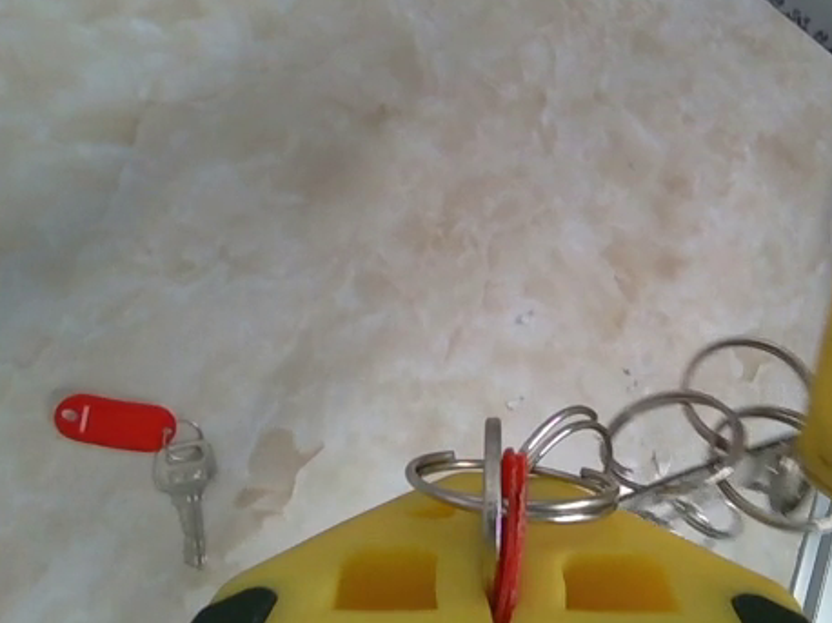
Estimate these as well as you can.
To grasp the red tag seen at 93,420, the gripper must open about 2.1 centimetres.
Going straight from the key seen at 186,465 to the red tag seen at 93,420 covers 4.3 centimetres.
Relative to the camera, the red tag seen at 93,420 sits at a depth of 30.3 centimetres.
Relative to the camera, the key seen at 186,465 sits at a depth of 31.6 centimetres.
